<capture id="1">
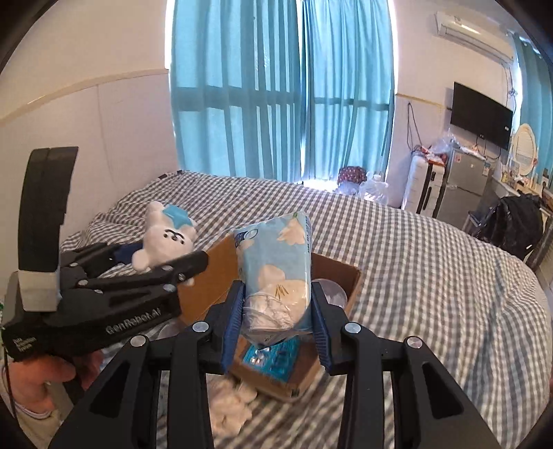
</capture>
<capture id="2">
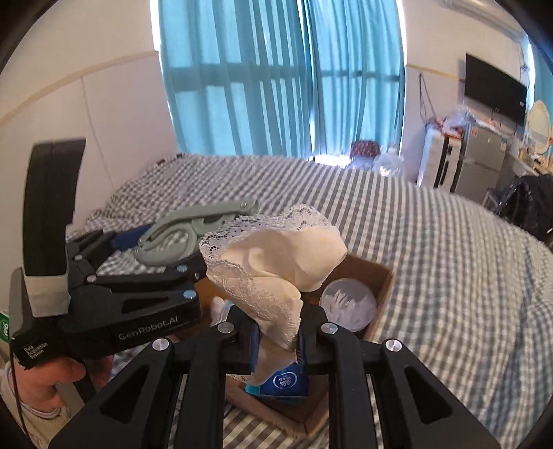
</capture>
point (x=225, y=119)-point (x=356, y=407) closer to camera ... point (x=356, y=407)
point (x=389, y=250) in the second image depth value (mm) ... 336
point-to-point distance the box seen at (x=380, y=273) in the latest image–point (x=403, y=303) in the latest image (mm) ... 111
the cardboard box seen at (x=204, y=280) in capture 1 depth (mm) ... 327
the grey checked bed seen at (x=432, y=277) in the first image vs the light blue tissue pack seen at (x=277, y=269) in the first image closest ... light blue tissue pack
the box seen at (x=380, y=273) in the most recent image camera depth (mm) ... 210
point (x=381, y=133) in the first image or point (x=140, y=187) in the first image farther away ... point (x=381, y=133) in the first image
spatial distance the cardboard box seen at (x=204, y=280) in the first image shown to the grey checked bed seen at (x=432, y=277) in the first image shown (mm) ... 433
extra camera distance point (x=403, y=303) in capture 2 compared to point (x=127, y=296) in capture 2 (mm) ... 171
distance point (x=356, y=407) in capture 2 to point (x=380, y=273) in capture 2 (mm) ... 194
